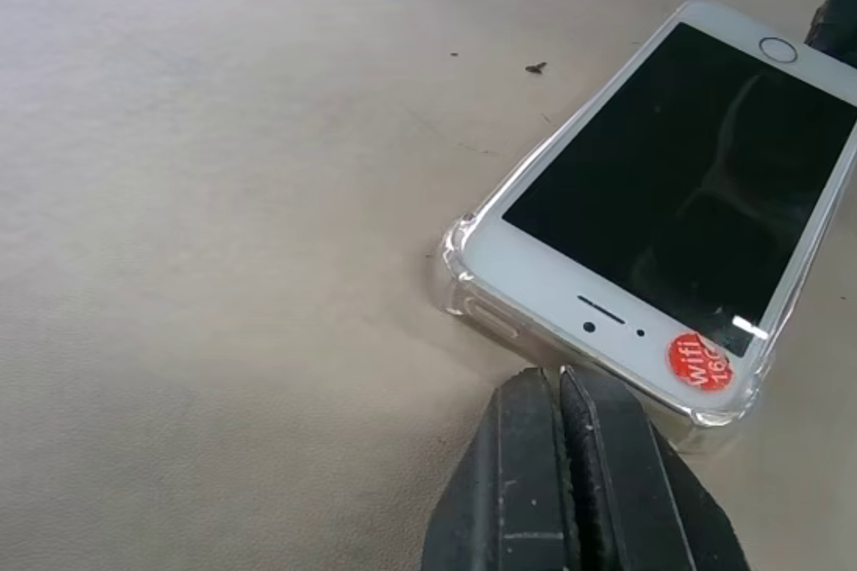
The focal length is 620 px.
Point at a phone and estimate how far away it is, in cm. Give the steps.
Pixel: (648, 244)
Endpoints: (548, 140), (808, 263)
Apparent span = sqrt((808 - 548)^2 + (263 - 140)^2) = 288 px
Physical span: about 5.7 cm
Distance from the camera = focal length * physical span / apparent span = 620 * 5.7 / 288 = 12.3 cm
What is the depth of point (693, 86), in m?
0.14
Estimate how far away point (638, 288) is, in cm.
11.0
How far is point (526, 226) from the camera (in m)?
0.11
